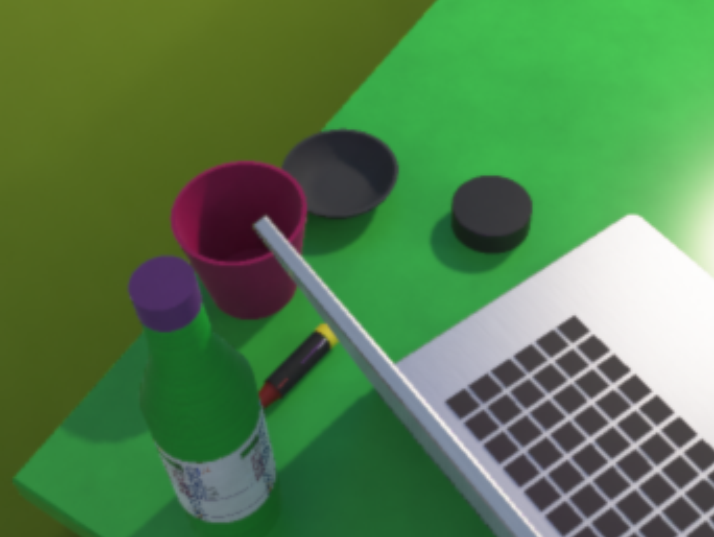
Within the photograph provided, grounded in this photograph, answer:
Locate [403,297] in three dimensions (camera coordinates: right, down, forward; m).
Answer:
(0.033, 0.020, 0.723)

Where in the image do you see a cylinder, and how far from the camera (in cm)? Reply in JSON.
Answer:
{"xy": [491, 214], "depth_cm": 73.7}

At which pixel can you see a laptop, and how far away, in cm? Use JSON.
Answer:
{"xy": [704, 498], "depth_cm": 61.1}

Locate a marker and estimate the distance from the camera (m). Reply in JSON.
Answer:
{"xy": [297, 364], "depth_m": 0.675}

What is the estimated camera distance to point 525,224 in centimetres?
73.0

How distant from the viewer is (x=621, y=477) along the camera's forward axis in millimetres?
621

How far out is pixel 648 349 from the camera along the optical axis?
67.4 centimetres

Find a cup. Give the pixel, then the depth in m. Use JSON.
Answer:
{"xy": [228, 235], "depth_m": 0.734}

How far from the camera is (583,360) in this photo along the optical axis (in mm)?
670

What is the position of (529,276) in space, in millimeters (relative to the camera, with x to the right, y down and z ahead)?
(123, 6, 729)

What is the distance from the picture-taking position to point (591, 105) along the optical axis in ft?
2.72

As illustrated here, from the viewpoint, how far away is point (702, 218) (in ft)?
2.47

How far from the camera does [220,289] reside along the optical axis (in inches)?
26.79

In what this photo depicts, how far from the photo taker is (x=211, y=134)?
1306mm
